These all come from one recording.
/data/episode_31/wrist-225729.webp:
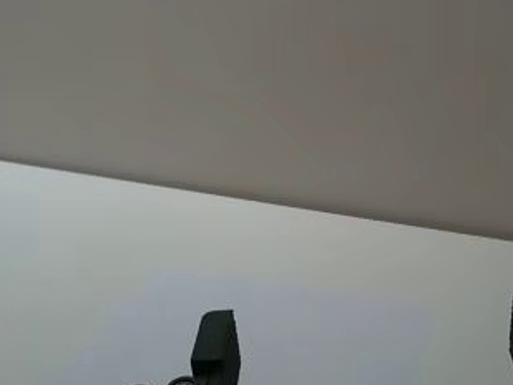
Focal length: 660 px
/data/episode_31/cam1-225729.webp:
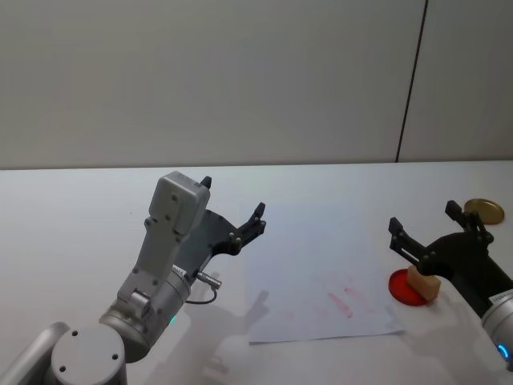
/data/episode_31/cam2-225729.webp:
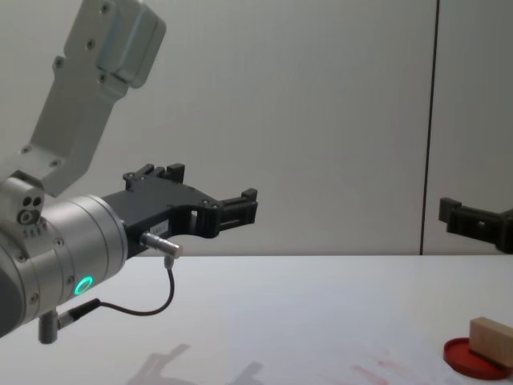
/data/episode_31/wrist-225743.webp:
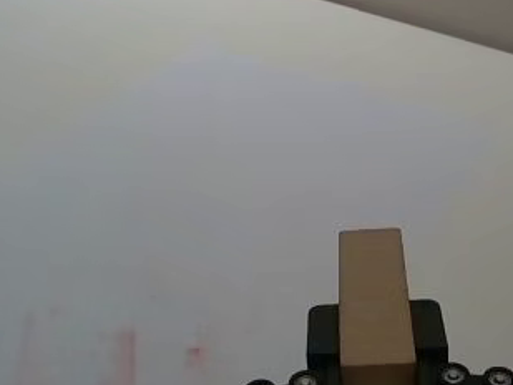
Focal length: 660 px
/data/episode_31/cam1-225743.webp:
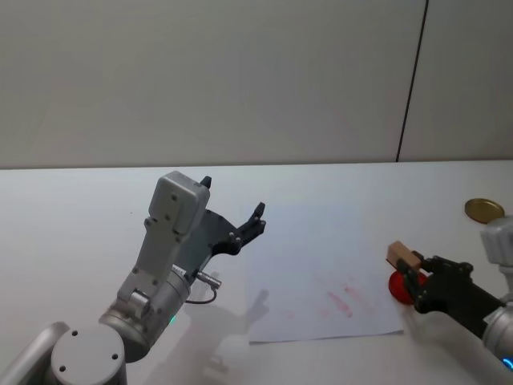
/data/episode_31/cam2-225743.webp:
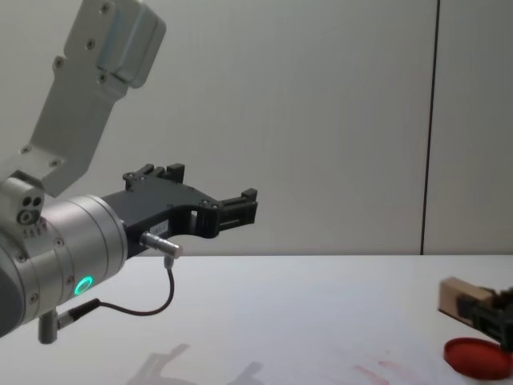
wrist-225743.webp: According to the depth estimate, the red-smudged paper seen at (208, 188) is 338 mm from the camera.
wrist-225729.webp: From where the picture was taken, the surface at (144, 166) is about 681 mm away.
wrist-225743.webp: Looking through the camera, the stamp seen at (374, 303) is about 160 mm away.
